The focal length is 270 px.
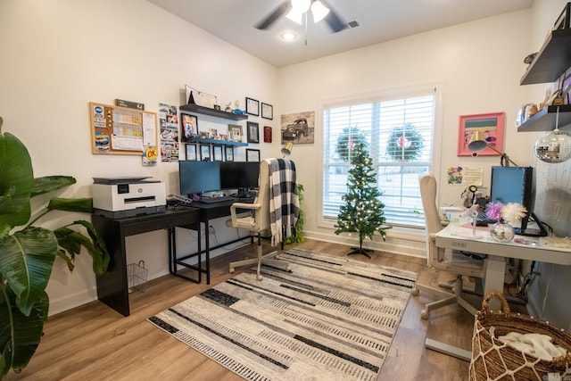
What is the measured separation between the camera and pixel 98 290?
2.41 metres

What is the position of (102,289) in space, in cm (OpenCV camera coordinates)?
(-161, 87, 237)

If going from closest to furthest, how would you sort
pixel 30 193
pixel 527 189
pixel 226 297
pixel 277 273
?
pixel 30 193 → pixel 527 189 → pixel 226 297 → pixel 277 273

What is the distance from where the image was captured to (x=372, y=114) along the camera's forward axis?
3.77m

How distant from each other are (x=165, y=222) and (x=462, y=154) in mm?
3336

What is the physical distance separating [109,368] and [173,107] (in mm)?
2403

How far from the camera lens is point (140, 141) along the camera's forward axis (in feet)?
8.73

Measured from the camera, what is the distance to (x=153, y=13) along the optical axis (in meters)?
2.71

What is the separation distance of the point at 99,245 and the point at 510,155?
13.6ft

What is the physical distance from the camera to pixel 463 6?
2787 mm

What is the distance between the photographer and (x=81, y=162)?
7.51 feet

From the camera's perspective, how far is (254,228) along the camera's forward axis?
276 cm

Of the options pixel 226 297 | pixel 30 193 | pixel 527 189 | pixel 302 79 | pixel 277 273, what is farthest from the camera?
pixel 302 79

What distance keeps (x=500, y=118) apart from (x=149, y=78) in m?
3.78

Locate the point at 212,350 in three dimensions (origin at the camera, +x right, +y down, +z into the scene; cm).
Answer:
(-48, 105, 178)

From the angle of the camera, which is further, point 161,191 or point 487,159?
point 487,159

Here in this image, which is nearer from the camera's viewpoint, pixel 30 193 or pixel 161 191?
pixel 30 193

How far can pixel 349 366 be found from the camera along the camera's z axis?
1.64 metres

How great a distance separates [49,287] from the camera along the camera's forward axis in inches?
85.1

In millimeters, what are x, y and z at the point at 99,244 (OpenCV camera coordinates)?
(-1500, 439, 2170)

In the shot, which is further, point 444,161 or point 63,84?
point 444,161

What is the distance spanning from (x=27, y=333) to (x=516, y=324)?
257cm

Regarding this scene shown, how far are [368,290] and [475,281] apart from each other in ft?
3.61
